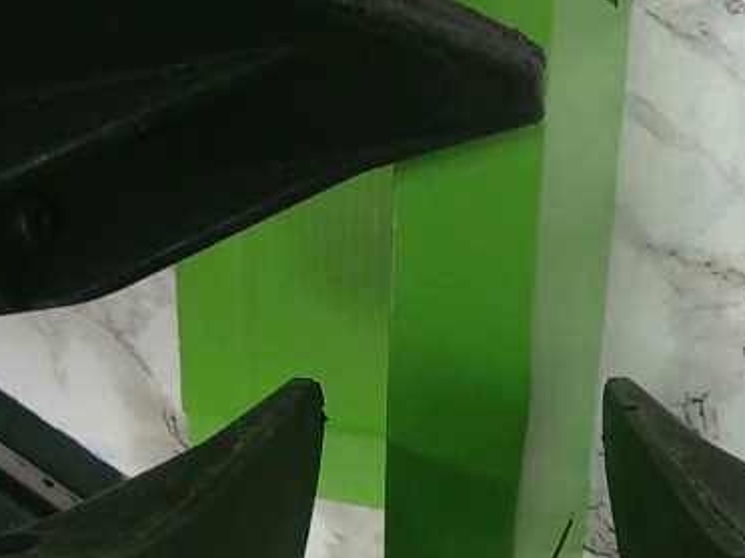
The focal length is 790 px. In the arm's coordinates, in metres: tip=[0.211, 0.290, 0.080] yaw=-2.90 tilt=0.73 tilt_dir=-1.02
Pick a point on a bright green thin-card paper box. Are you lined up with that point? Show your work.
Bright green thin-card paper box: pixel (435, 287)
Where the gripper would land if it went straight down: (459, 395)
Gap right in the image ≈ 0.003 m
Gap up in the image ≈ 0.025 m
Image right, in the arm's axes = (cos(yaw), sin(yaw)) = (cos(-2.90), sin(-2.90)) = (-0.971, -0.239)
Image up, in the arm's axes = (-sin(yaw), cos(yaw)) = (0.239, -0.971)
Move = gap right · image right + gap up · image up = 0.003 · (-0.971, -0.239) + 0.025 · (0.239, -0.971) = (0.003, -0.025) m
New position = tip + move = (0.211, 0.290) + (0.003, -0.025) = (0.214, 0.265) m
Length of the move = √(0.003² + (-0.025)²) = 0.025 m
Lined up (within 0.02 m)? 0.025 ≥ 0.02, so no
